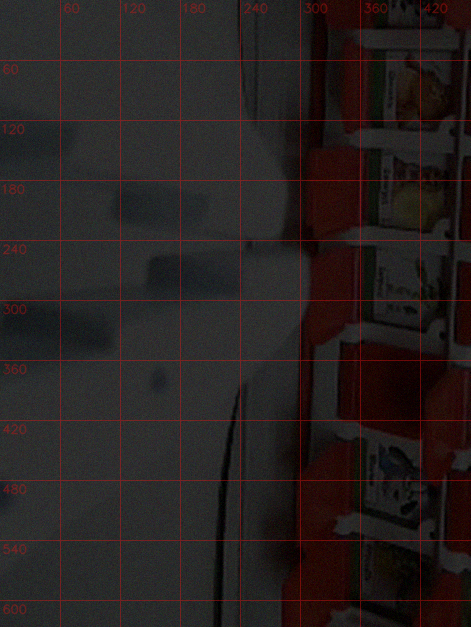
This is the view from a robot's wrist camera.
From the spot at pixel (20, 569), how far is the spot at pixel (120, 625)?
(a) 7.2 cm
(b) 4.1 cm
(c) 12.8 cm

b

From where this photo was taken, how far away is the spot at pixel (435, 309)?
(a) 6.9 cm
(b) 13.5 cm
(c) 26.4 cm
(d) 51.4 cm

c

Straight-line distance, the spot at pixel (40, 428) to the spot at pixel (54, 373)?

0.4 cm

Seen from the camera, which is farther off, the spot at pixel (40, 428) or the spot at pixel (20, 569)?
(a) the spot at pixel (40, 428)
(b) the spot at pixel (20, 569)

b

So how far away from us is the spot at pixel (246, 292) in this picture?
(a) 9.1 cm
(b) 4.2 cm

a

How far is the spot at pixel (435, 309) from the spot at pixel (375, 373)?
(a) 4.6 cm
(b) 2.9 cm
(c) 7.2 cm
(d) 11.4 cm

b

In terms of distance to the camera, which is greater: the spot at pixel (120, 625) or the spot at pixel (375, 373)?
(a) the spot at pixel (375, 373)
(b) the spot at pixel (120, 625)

b

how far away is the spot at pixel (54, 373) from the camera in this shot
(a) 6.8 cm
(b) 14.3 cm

a

